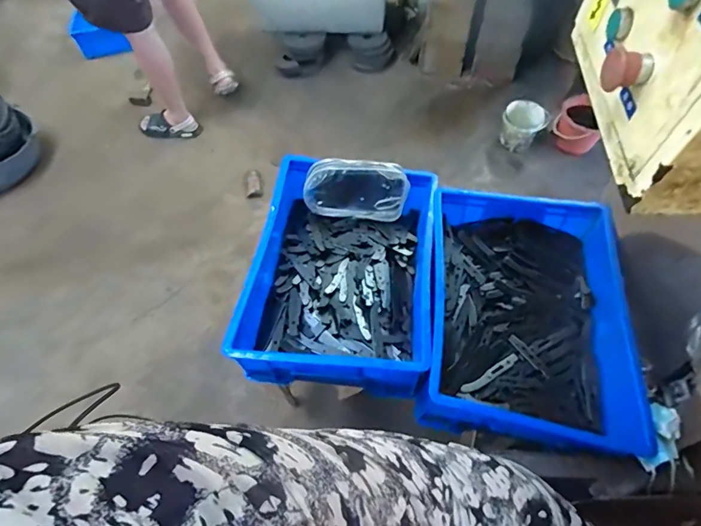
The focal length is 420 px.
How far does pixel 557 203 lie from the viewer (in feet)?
2.492

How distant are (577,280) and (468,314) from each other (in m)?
0.209

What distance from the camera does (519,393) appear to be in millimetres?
668

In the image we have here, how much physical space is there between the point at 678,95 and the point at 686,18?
0.058m

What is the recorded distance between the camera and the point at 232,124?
76.33 inches

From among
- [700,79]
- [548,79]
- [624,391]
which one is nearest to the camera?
[700,79]

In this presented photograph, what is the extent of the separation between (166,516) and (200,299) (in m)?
1.488

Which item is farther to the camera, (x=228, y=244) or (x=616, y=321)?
(x=228, y=244)

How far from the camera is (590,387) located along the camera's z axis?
25.81 inches

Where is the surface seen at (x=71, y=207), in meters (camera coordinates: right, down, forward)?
(-1.104, -0.221, 1.672)

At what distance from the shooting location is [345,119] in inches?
85.55

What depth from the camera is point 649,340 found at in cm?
66.2

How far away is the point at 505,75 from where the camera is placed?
6.393 feet

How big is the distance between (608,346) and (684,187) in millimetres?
358

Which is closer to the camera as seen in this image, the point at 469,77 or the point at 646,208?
the point at 646,208

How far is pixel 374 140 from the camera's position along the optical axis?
218.6 cm

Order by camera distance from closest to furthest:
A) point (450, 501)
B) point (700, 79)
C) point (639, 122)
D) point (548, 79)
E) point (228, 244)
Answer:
point (450, 501) < point (700, 79) < point (639, 122) < point (228, 244) < point (548, 79)

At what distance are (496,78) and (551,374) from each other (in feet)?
5.544

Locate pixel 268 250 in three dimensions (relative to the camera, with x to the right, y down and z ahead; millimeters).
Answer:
(-146, -23, 753)

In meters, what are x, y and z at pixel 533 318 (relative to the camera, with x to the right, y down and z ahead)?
(0.318, 0.096, 0.732)

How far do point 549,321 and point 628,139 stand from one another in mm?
390

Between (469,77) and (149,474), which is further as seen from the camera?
(469,77)

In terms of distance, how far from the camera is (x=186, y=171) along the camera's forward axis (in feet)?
6.011
